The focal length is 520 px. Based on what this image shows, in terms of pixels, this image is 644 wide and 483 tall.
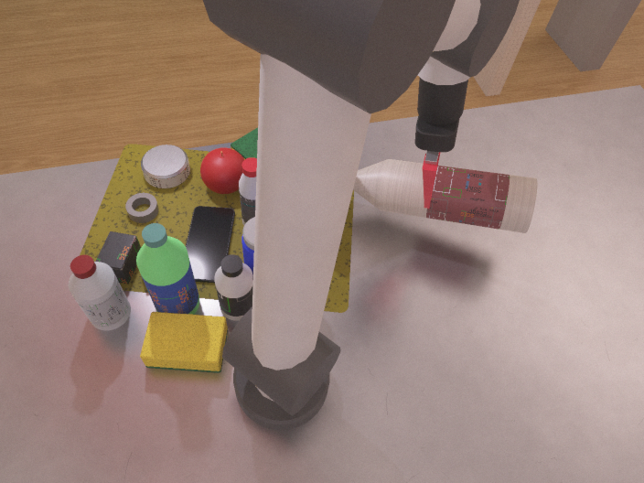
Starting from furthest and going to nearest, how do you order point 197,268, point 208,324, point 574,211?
point 574,211 → point 197,268 → point 208,324

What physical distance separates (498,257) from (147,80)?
203.9 centimetres

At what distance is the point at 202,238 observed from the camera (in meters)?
0.88

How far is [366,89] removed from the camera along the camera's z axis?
27.5 cm

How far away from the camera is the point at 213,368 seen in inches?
29.08

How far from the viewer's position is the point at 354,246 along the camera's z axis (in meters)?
0.90

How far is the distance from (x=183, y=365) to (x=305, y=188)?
0.46m

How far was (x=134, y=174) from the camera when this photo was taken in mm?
955

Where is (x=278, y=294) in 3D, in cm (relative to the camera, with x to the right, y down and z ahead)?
(-4.1, 5.0, 48.7)

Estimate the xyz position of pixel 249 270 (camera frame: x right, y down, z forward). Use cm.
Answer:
(-10.6, 4.2, 74.9)

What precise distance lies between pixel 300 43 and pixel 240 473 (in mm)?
588

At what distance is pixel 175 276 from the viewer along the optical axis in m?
0.69

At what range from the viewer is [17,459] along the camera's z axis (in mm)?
670

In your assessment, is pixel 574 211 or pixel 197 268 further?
pixel 574 211

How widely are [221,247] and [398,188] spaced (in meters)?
0.31

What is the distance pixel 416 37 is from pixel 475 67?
33.3 centimetres

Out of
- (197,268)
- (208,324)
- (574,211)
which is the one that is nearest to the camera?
(208,324)

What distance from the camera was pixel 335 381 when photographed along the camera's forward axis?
760 millimetres

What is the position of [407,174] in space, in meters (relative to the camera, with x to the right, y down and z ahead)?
(0.137, -0.108, 0.832)

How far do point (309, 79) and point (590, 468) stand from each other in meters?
0.69

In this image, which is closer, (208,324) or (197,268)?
(208,324)

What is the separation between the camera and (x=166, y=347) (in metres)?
0.73

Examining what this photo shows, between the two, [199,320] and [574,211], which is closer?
[199,320]
